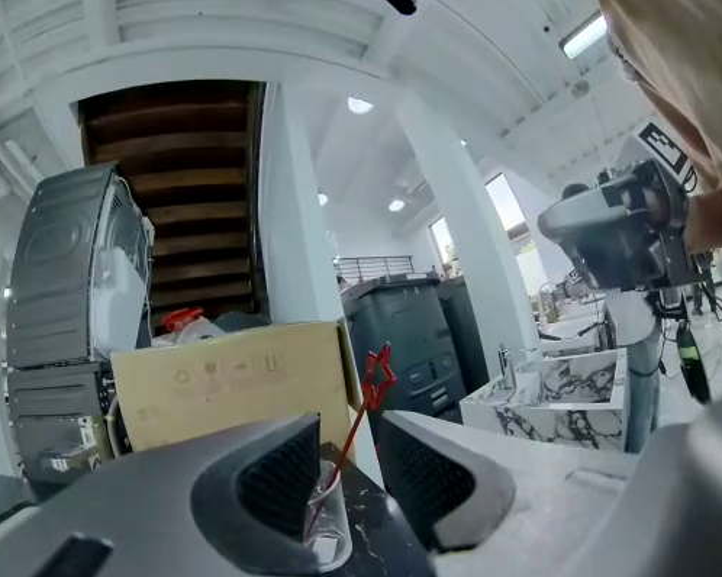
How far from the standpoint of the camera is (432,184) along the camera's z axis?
1.314 m

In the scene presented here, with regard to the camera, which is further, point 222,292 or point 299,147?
point 222,292

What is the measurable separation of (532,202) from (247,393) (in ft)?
20.904

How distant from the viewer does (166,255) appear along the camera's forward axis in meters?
1.551

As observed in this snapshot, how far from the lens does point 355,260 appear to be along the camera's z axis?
5.292 metres

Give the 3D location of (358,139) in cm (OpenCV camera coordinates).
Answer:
(-2.3, -211.7, 281.1)

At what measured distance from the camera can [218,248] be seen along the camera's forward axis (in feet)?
5.741

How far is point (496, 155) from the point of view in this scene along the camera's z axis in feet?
7.141

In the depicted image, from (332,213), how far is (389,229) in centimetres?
163.2

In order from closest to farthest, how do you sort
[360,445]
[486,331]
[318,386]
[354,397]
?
[318,386] < [354,397] < [360,445] < [486,331]

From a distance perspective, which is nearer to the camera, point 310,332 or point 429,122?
point 310,332

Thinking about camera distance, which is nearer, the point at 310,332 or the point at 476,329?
the point at 310,332

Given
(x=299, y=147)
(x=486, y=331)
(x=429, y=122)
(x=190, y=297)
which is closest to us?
(x=299, y=147)

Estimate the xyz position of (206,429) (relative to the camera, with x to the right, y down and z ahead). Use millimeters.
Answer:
(-312, 282, 335)

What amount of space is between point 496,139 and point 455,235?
2005 mm

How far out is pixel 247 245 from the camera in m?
1.879

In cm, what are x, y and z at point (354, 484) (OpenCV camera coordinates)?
(-0.9, 30.8, 26.9)

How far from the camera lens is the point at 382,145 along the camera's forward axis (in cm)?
297.0

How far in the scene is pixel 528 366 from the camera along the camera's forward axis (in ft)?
2.524

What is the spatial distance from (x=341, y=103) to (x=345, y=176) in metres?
1.581

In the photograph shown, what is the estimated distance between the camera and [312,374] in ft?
1.507

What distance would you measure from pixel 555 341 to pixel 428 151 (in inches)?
54.85

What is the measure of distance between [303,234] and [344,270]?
14.075ft
